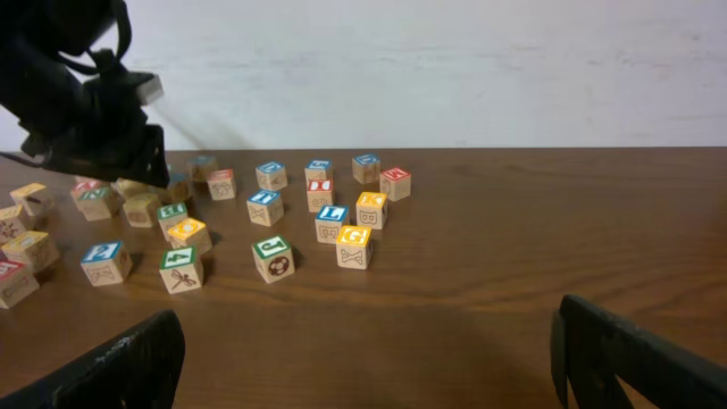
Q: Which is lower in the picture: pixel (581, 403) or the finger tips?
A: In the picture, pixel (581, 403) appears lower than the finger tips.
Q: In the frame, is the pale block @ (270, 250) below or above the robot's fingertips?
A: In the frame, the pale block @ (270, 250) is above the robot's fingertips.
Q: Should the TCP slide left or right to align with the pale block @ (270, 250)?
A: In this image, the pale block @ (270, 250) sits on the gripper's left.
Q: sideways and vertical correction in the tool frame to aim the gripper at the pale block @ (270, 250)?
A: Aligning the claw with the pale block @ (270, 250) in gripper coordinates takes 8.5 cm left and 11.3 cm down.
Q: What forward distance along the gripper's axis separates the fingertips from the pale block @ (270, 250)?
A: The axial distance from the jaws to the pale block @ (270, 250) is 22.3 cm.
